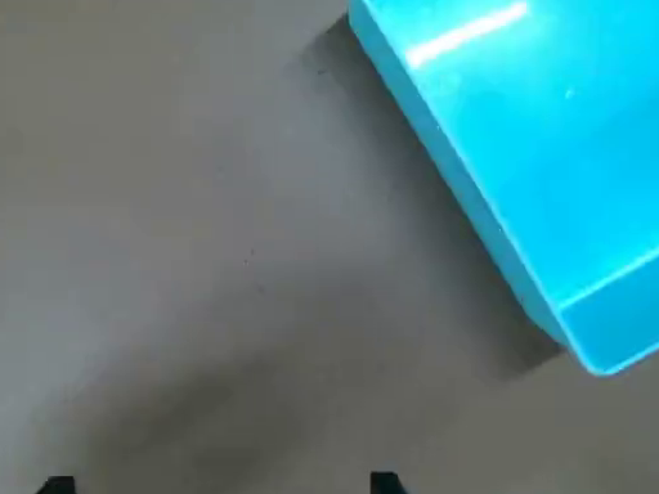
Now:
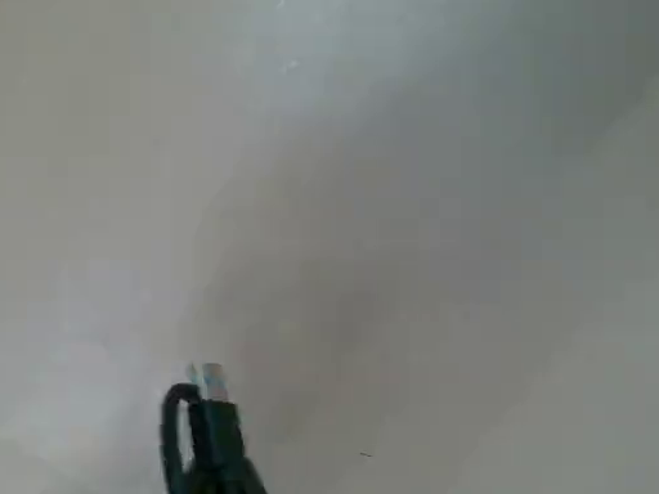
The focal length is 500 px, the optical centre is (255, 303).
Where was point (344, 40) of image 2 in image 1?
[261, 324]
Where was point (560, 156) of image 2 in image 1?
[383, 447]
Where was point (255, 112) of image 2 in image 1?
[188, 345]
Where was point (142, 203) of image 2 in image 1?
[90, 373]
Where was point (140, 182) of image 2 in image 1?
[93, 359]
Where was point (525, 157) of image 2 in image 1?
[360, 440]
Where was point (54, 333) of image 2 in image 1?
out of view
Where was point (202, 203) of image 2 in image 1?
[132, 389]
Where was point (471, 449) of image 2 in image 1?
out of view
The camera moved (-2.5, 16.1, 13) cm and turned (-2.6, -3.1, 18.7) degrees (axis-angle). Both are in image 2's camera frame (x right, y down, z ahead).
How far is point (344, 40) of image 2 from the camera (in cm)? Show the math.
Match in image 1: (261, 324)
Lens distortion: small
Without the rotation = (261, 324) rotated by (2.6, 3.1, -18.7) degrees = (290, 294)
Shift in y = 294 - 40 = 254 px
Pixels from centre = 294 - 303 = -9 px
Depth = (focal length * move down - pixels from centre * move ahead) / shift = (500 * 16.1 - (-9) * 13) / 254 = (8050 - (-117)) / 254 = 8167 / 254 = 32.2 cm
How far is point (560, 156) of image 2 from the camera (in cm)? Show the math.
Match in image 1: (383, 447)
Lens distortion: small
Without the rotation = (383, 447) rotated by (2.6, 3.1, -18.7) degrees = (447, 372)
Shift in y = 372 - 156 = 216 px
Pixels from centre = 372 - 303 = 69 px
Depth = (focal length * move down - pixels from centre * move ahead) / shift = (500 * 16.1 - 69 * 13) / 216 = (8050 - 897) / 216 = 7153 / 216 = 33.1 cm
